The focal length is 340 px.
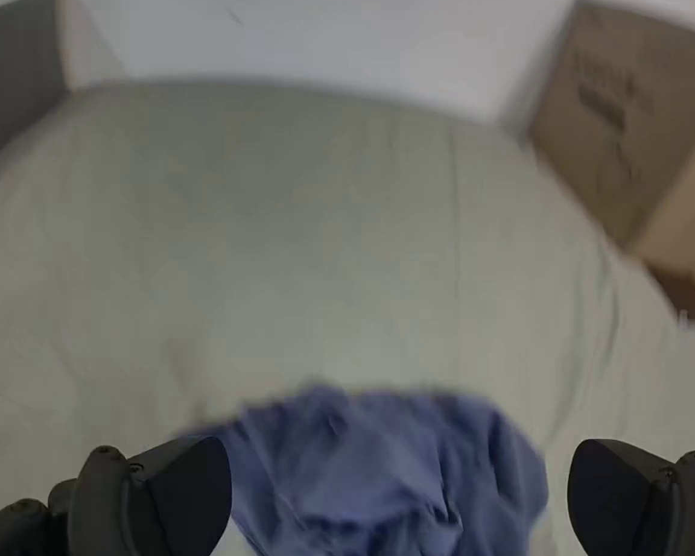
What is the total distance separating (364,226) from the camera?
1.518ft

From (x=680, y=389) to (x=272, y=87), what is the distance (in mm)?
1129

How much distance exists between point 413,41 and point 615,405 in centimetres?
94.9

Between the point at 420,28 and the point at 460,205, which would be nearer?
the point at 460,205

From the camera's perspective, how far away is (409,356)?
33.0 cm

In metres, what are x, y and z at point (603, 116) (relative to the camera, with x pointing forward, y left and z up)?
(0.588, -0.581, 0.389)

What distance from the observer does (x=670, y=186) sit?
1.356 feet

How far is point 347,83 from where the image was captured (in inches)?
34.50

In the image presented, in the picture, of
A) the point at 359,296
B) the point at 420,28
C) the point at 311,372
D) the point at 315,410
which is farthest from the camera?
the point at 420,28

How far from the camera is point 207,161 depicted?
0.53 m

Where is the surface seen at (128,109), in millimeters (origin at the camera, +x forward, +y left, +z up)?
(659, 538, 394)

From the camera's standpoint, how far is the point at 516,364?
0.34 meters

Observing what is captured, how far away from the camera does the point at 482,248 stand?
476 mm

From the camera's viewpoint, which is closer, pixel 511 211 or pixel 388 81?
pixel 511 211

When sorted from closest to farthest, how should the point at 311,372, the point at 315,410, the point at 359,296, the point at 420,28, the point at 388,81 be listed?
the point at 315,410 → the point at 311,372 → the point at 359,296 → the point at 420,28 → the point at 388,81

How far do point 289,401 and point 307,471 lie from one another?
0.06m

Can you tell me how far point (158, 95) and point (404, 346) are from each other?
86.7cm

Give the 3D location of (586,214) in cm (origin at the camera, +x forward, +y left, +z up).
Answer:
(65.3, -54.5, 15.1)

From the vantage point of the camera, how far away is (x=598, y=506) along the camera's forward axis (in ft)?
0.19

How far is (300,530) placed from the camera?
0.666 ft

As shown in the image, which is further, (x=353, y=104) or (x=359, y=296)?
(x=353, y=104)

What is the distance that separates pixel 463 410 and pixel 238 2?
40.64 inches

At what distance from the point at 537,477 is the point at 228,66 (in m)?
1.10
